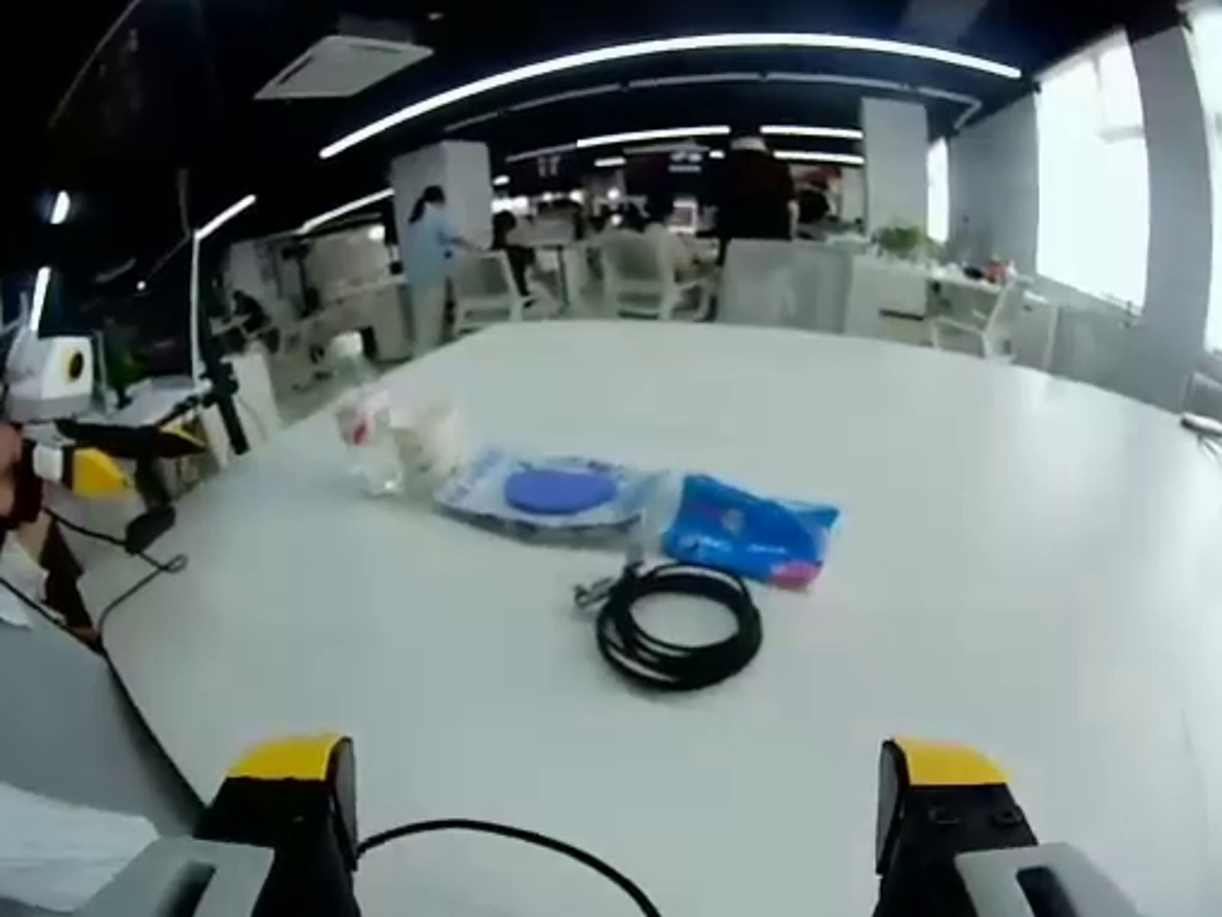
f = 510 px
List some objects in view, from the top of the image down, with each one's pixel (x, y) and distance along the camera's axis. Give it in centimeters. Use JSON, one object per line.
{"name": "green potted plant", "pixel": [903, 241], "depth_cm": 270.8}
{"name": "white chair", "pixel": [638, 282], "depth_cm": 290.3}
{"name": "white chair", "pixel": [804, 285], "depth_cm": 147.1}
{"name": "white chair", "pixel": [484, 290], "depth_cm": 298.5}
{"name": "white chair", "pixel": [992, 340], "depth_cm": 193.2}
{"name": "clear plastic bottle", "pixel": [362, 412], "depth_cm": 47.6}
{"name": "beige cup", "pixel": [429, 441], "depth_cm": 47.5}
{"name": "blue round object", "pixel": [535, 492], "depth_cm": 47.4}
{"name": "blue plastic package", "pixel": [566, 501], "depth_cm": 45.1}
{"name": "blue plastic package", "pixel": [715, 523], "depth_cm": 40.8}
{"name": "coiled black cable", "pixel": [645, 660], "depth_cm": 30.1}

